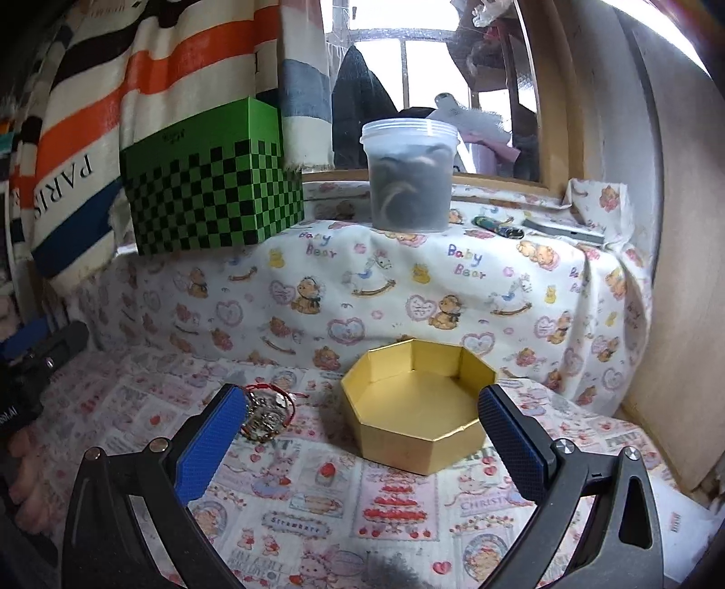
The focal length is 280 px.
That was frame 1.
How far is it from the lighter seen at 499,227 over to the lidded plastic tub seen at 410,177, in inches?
4.0 inches or so.
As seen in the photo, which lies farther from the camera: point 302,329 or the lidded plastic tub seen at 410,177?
point 302,329
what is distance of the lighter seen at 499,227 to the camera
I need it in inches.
It's about 9.7 inches away.
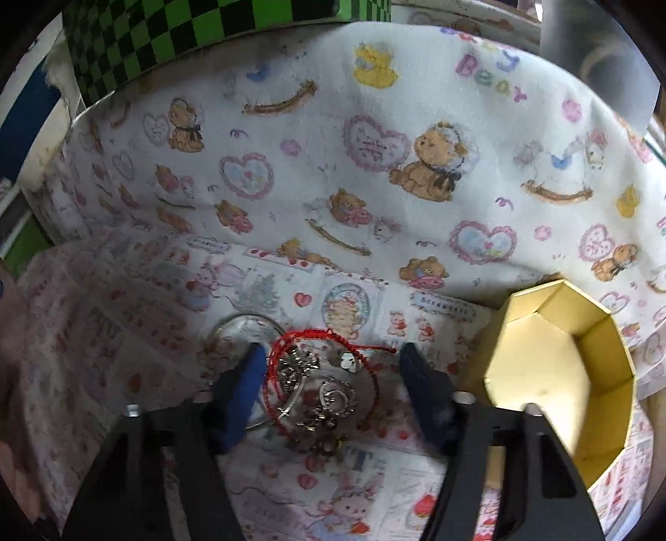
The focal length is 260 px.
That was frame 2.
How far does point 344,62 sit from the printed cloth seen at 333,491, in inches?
Approximately 7.1 inches.
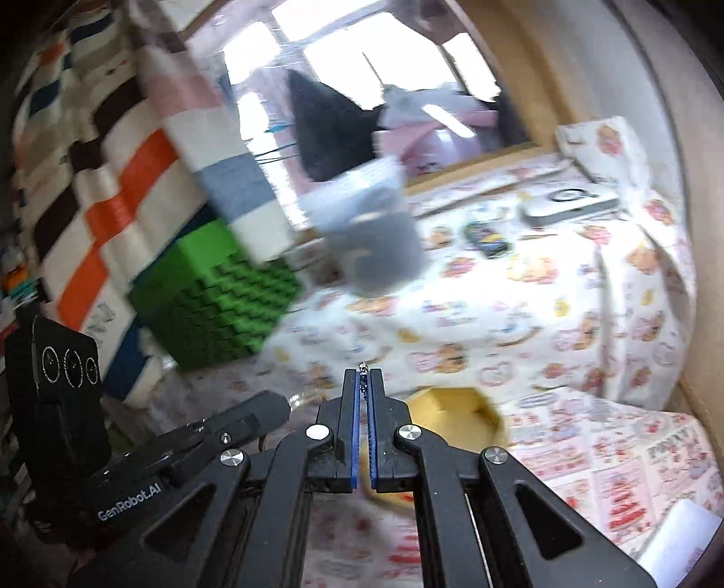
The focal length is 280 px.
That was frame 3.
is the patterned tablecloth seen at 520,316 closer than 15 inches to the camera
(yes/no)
yes
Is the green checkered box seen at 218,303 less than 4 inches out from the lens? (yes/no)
no
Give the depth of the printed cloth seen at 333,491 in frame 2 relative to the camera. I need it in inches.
Depth: 3.5 inches.
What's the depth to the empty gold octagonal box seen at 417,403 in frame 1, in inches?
Close to 9.4 inches.
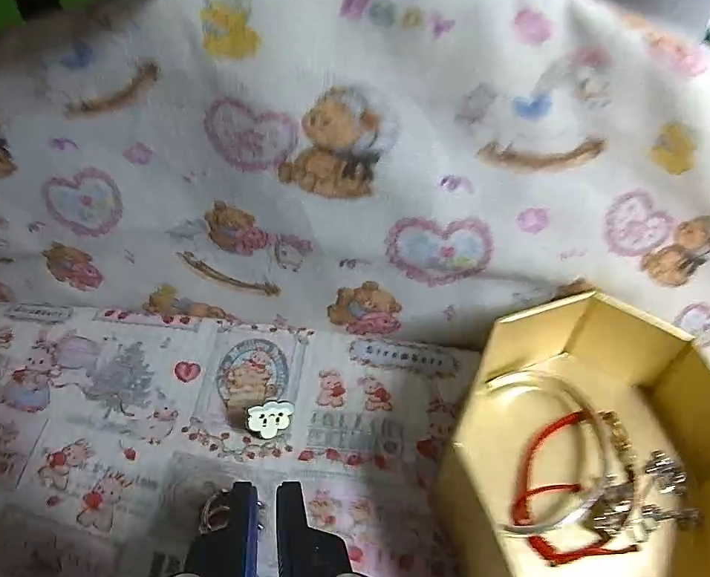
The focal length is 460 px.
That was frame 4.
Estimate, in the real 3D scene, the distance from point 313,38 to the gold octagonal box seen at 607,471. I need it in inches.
I get 6.8 inches.
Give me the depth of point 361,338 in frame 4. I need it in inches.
Point 361,338 in frame 4 sits about 7.4 inches away.
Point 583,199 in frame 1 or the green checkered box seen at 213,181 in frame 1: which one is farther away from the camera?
Point 583,199 in frame 1 is more distant.
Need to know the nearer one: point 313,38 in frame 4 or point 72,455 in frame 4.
The closer one is point 313,38 in frame 4.
